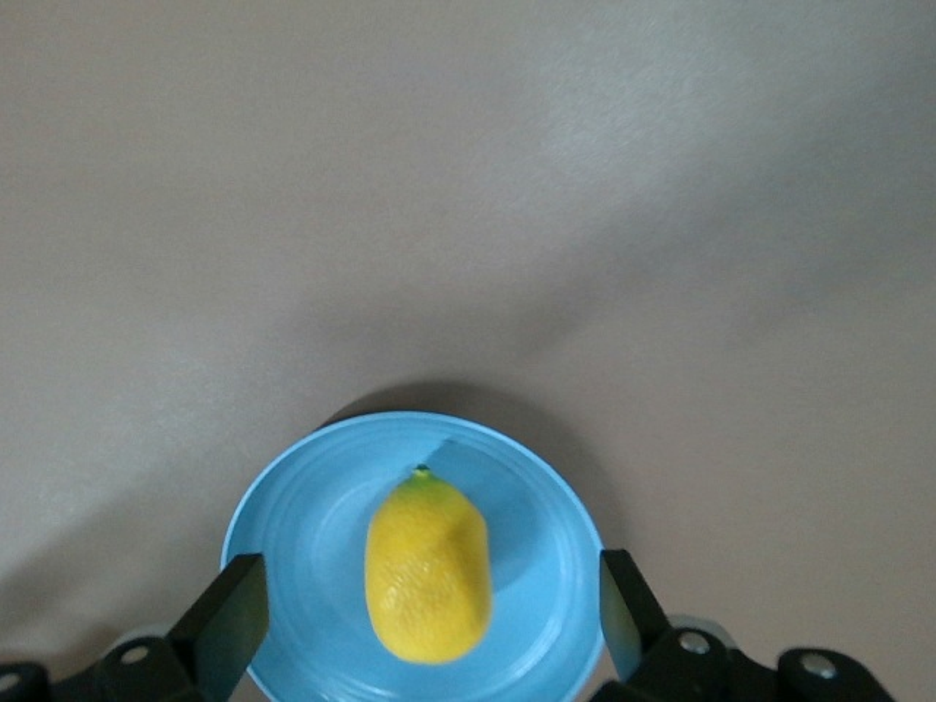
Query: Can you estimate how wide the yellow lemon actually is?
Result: A grasp on the yellow lemon requires a jaw opening of about 56 mm.
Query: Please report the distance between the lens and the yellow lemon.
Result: The range from the camera to the yellow lemon is 242 mm.
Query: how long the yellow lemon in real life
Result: Lengthwise, the yellow lemon comes in at around 86 mm.
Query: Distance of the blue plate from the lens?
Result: Looking through the camera, the blue plate is about 299 mm away.
